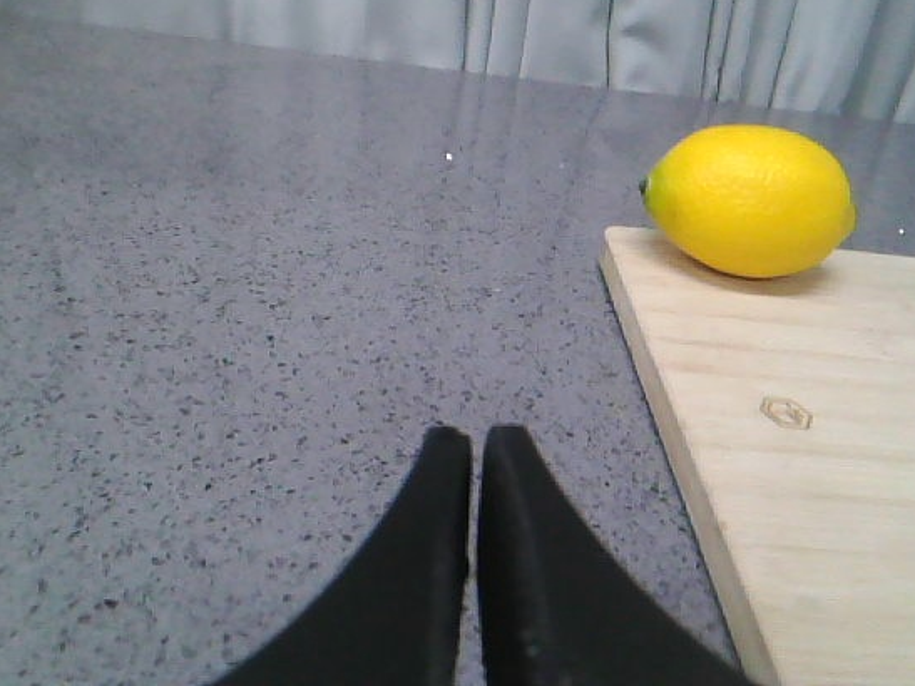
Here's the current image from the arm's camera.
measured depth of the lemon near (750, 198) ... 33cm
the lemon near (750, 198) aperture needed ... 9cm
